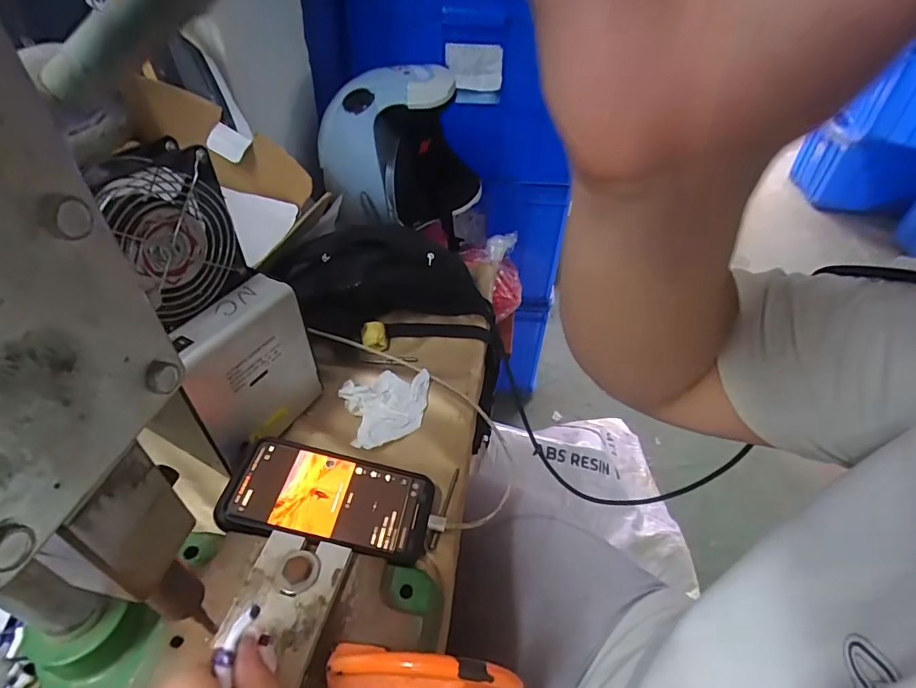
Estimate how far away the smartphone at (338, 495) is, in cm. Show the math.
Edge pixels: (227, 485), (428, 523)
Actual span parallel to the image plane ≈ 17.3 cm
Span in pixels = √((428 − 227)² + (523 − 485)²) = 205 px
Focal length ≈ 480 px
Depth = focal length × actual span / span in pixels = 480 × 17.3 / 205 = 40.5 cm
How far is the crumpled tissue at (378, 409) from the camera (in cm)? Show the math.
Edge pixels: (338, 396), (428, 396)
Actual span parallel to the image plane ≈ 9.3 cm
Span in pixels = 428 − 338 = 90 px
Depth = focal length × actual span / span in pixels = 480 × 9.3 / 90 = 49.6 cm
